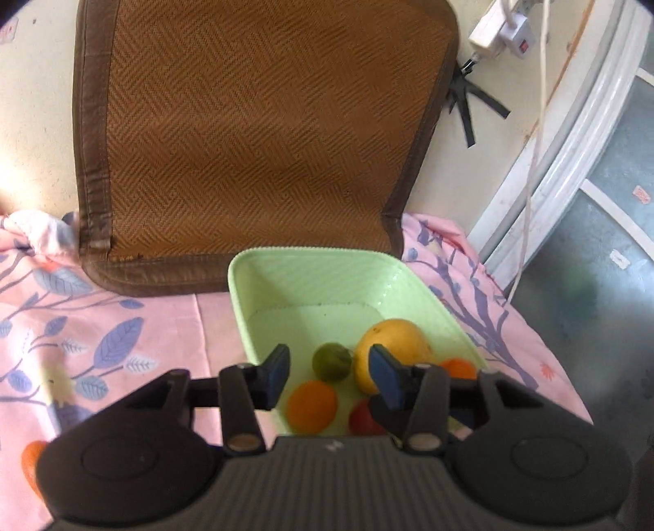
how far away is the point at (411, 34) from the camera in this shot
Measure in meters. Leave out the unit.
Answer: 0.223
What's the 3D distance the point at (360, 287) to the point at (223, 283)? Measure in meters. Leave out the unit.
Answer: 0.127
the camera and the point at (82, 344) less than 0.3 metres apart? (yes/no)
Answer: Yes.
